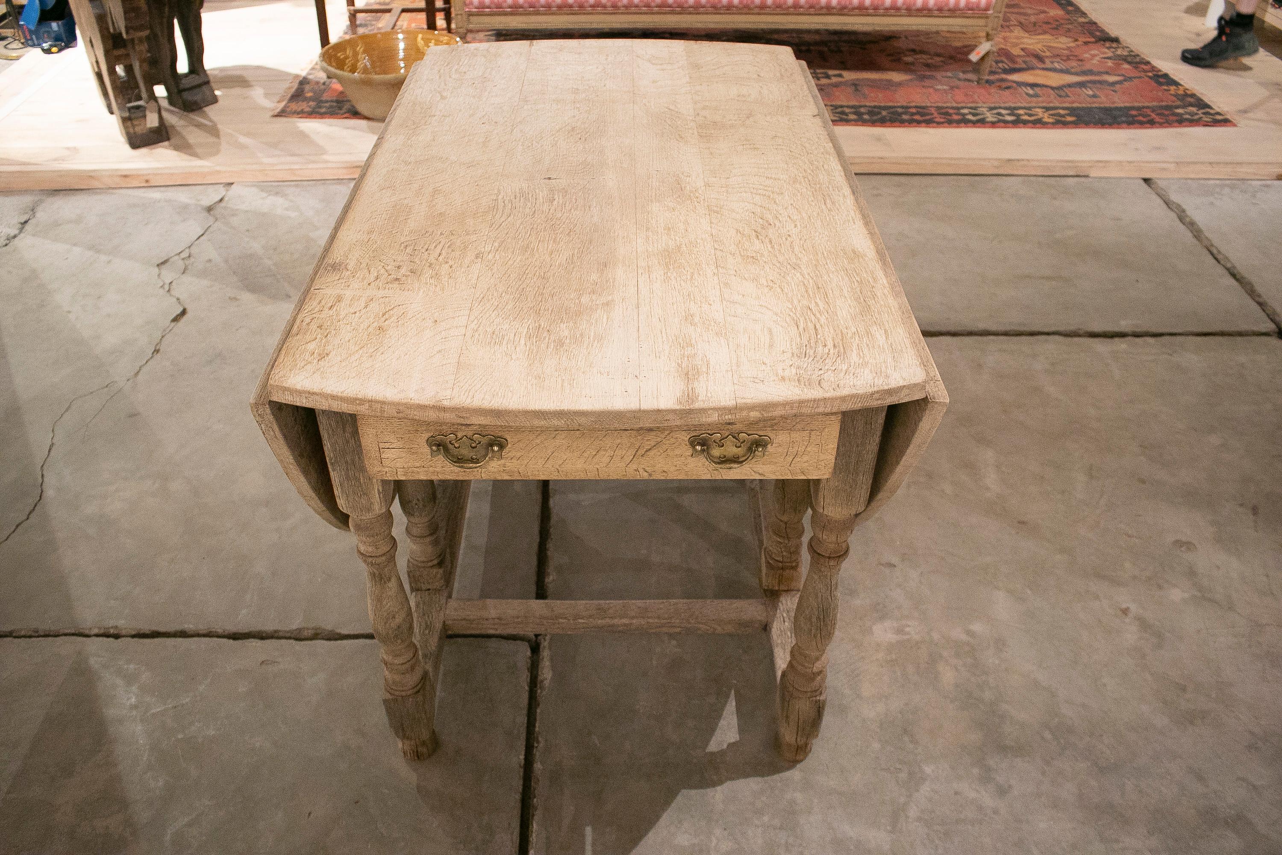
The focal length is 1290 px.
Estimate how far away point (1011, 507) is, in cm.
229.7
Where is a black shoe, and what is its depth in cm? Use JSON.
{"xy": [1223, 45], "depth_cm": 377.4}
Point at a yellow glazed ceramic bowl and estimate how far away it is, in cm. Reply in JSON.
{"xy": [378, 64], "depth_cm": 354.0}
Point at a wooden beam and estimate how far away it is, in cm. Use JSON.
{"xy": [714, 21], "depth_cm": 353.8}
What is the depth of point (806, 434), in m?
1.69
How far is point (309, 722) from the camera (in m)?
2.00
